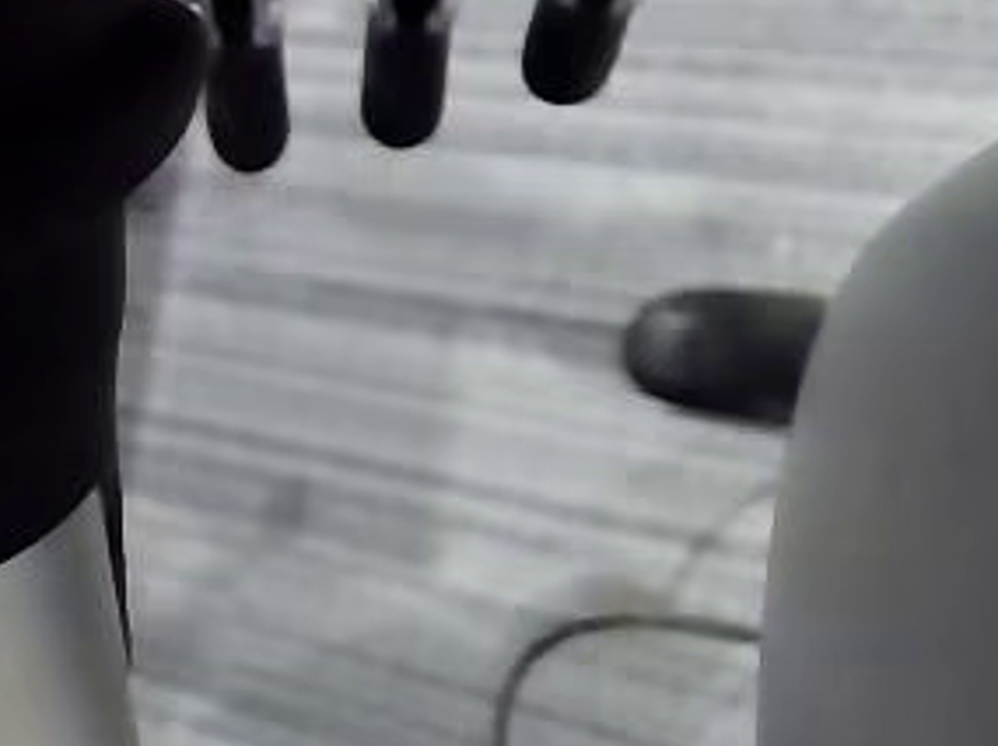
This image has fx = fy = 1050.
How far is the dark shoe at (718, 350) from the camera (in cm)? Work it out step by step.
Real span ≈ 6.2 cm
Edges: (708, 410), (729, 293)
Apparent span = √((729 - 708)² + (410 - 293)²) = 119 px
Depth = focal length × real span / apparent span = 1050 × 6.2 / 119 = 54.7 cm
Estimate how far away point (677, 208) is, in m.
0.56
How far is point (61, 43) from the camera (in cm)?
6.1
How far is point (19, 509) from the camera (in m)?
0.07
